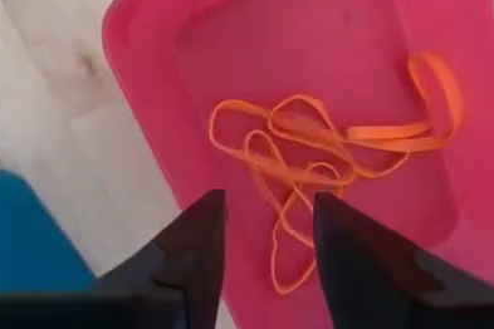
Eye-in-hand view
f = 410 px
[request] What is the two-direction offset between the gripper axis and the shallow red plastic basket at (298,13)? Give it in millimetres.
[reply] right 21 / up 42
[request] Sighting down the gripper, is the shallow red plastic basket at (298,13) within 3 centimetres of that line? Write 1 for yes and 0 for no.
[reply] 0
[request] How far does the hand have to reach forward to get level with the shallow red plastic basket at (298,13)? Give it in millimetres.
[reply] 110
